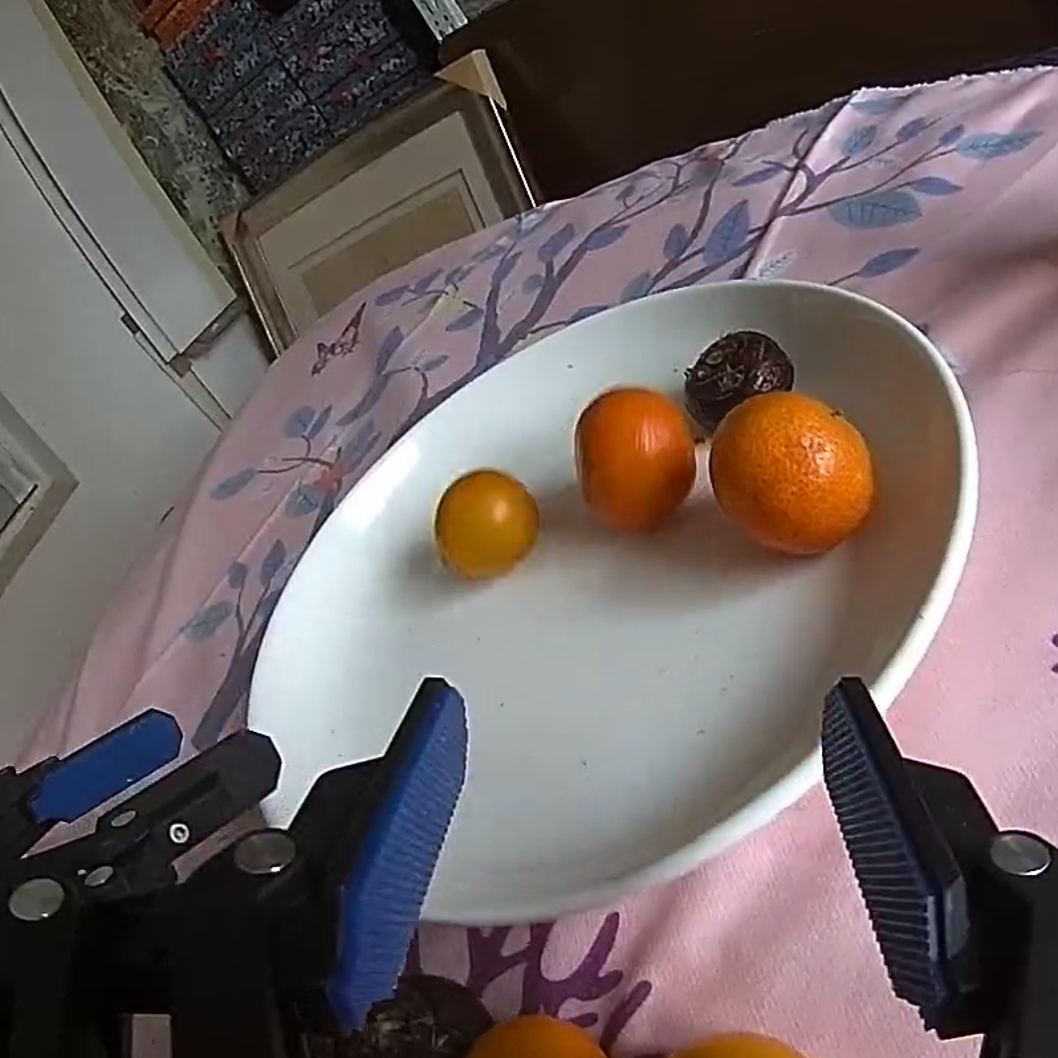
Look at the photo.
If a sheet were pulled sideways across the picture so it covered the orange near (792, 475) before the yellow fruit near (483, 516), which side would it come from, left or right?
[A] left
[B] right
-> B
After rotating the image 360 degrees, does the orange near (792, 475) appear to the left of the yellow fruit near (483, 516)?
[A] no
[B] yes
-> A
